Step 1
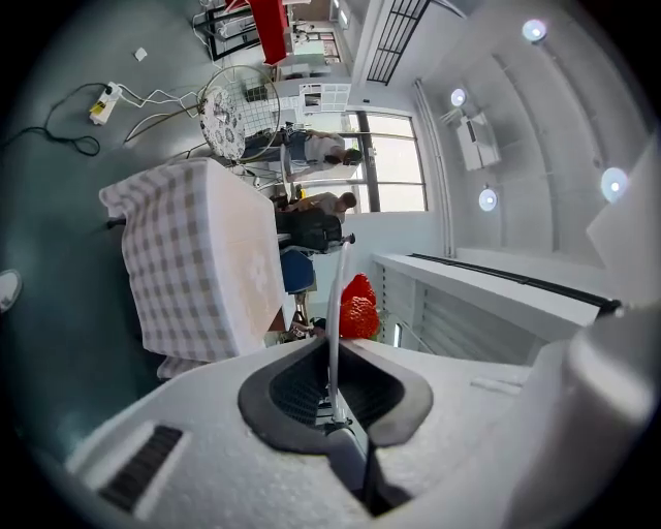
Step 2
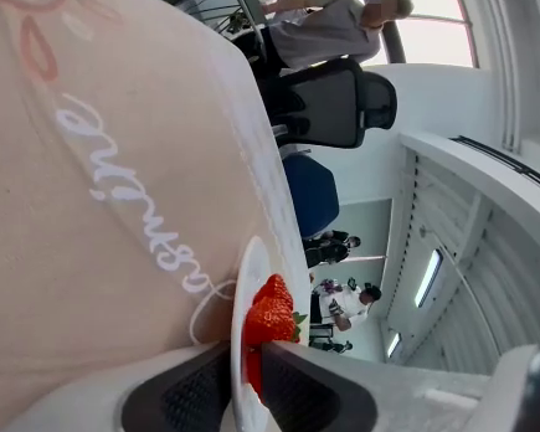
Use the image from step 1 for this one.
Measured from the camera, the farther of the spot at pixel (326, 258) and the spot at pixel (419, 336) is the spot at pixel (326, 258).
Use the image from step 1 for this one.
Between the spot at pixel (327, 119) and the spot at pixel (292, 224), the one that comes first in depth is the spot at pixel (292, 224).
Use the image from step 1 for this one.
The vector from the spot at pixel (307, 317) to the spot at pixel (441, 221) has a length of 16.3 feet.
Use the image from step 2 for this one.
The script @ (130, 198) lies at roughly 0.2 feet from the camera.
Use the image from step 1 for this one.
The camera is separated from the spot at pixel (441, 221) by 14.0 feet.
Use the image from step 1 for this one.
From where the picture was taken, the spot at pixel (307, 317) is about 12.9 feet away.
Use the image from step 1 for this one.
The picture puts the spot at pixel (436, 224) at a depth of 14.1 feet.
